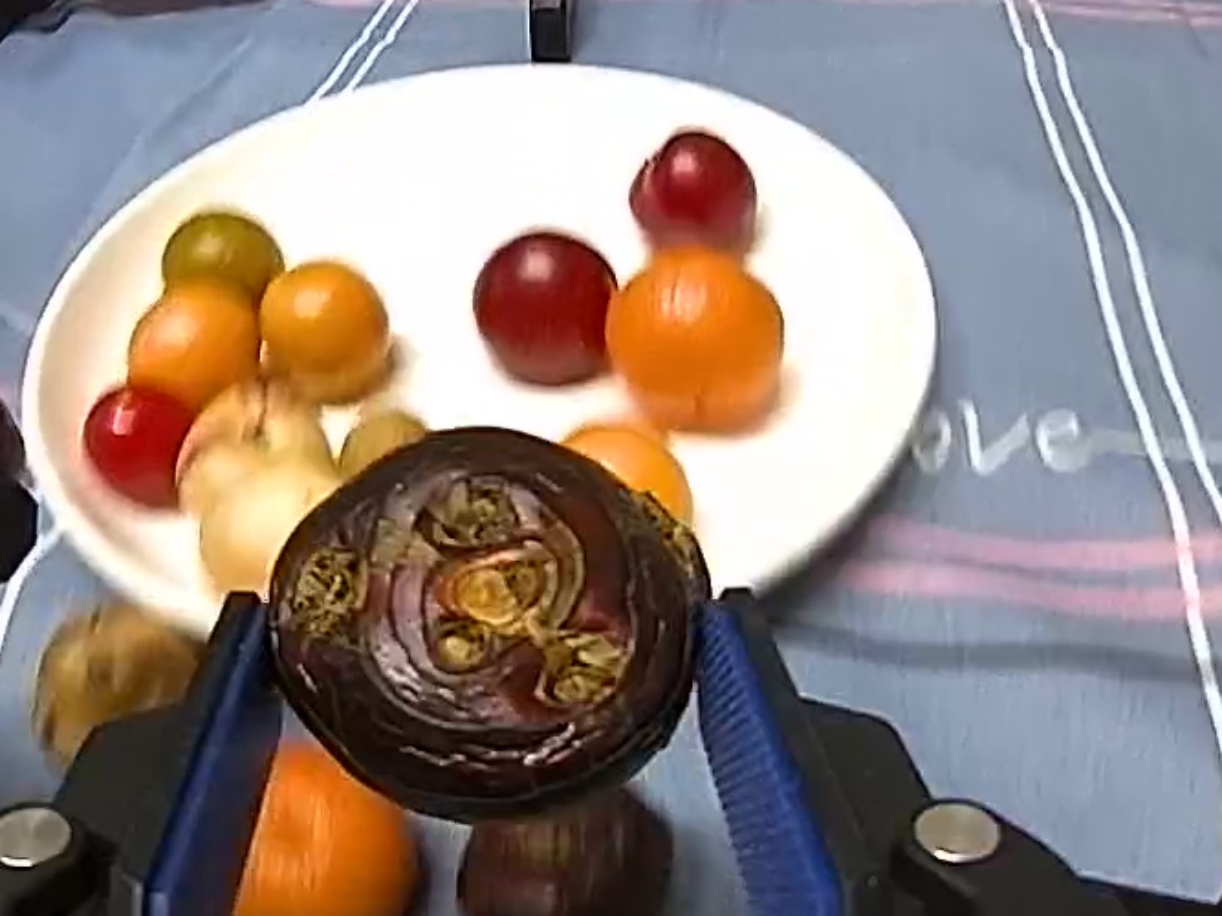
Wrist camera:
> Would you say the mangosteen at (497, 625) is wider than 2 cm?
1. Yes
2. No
1
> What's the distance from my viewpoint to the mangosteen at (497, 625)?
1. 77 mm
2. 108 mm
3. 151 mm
2
